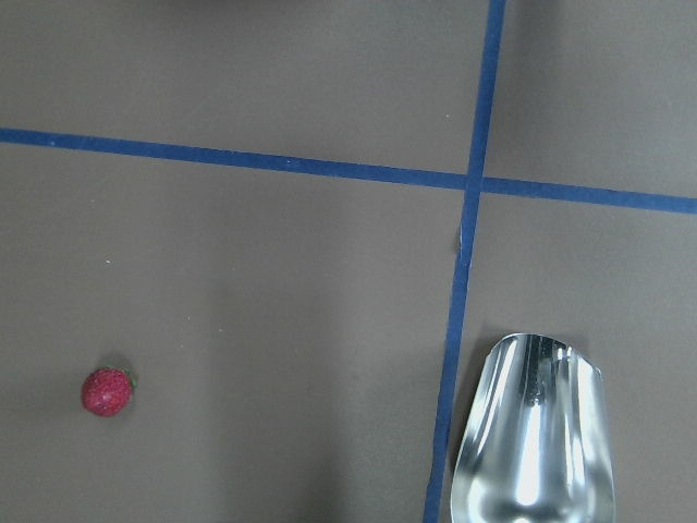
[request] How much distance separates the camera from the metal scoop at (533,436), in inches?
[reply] 12.5 in.
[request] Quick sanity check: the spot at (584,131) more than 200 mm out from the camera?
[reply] Yes.
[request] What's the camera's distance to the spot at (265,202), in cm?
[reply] 33.8 cm.
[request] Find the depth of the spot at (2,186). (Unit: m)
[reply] 0.348 m.
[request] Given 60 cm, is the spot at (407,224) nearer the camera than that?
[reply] Yes.
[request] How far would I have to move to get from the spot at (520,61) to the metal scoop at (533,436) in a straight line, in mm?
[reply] 239 mm.
